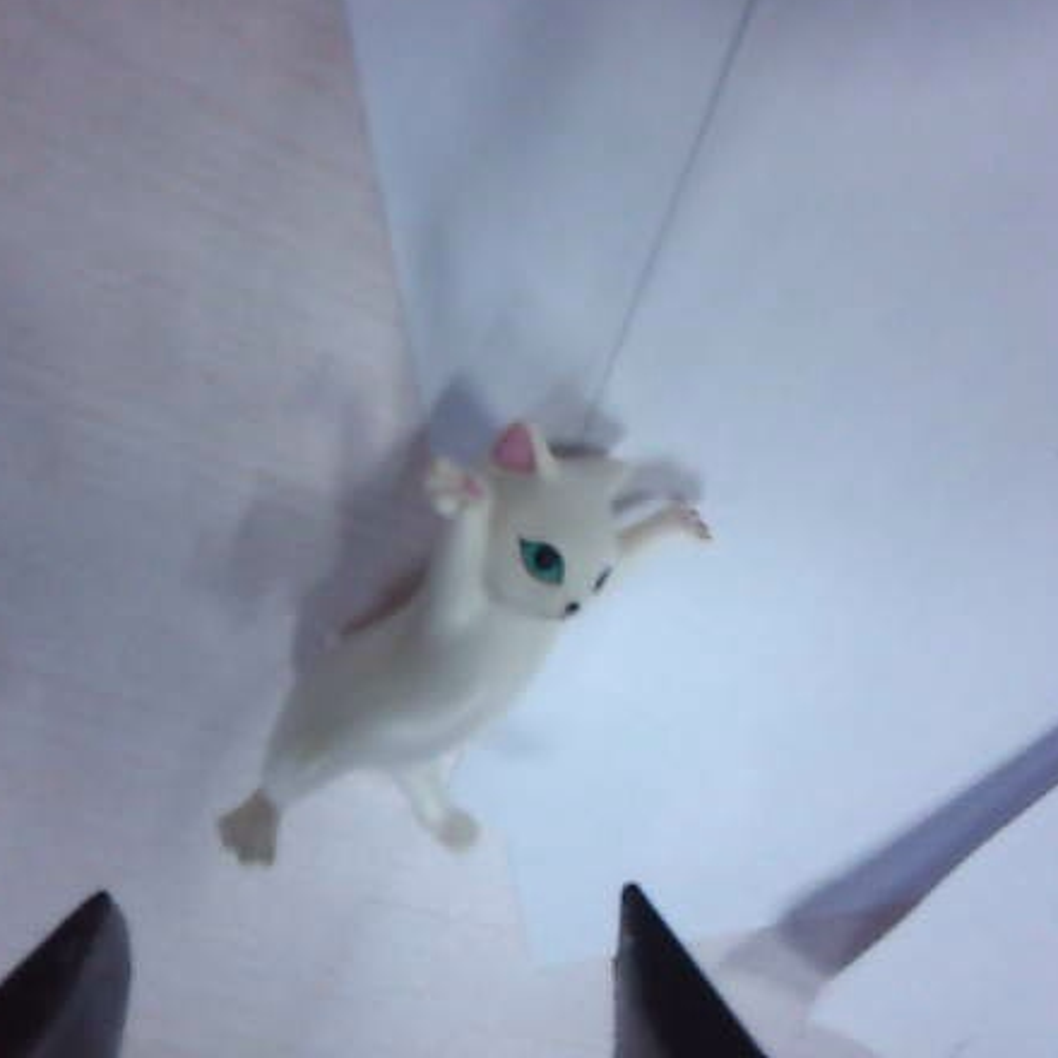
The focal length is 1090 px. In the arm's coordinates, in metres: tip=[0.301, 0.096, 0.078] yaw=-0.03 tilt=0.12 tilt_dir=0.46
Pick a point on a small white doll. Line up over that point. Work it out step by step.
Small white doll: pixel (390, 703)
Spot straight below the gripper: (381, 687)
Error right in the image ≈ 0.001 m
Error up in the image ≈ -0.002 m
Image right, in the arm's axes = (cos(yaw), sin(yaw)) = (cos(-0.03), sin(-0.03)) = (1.000, -0.030)
Image up, in the arm's axes = (-sin(yaw), cos(yaw)) = (0.030, 1.000)
Move = error right × image right + error up × image up = 0.001 × (1.000, -0.030) + (-0.002) × (0.030, 1.000) = (0.001, -0.002) m
New position = tip + move = (0.301, 0.096) + (0.001, -0.002) = (0.302, 0.094) m
Length of the move = √(0.001² + (-0.002)²) = 0.002 m
Lined up to begin with (within 0.02 m)? 0.002 < 0.02, so yes
